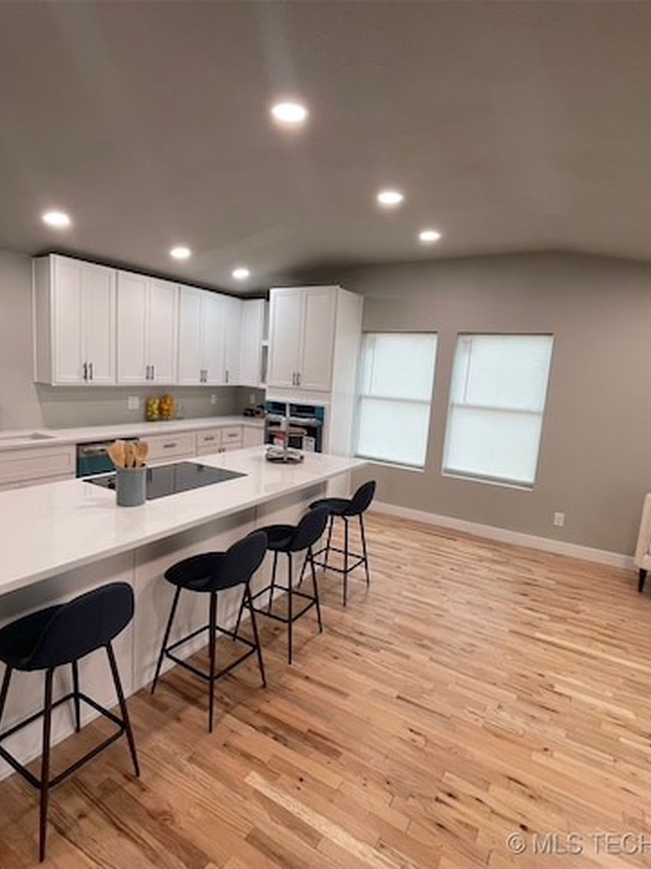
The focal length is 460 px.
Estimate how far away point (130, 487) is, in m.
2.125
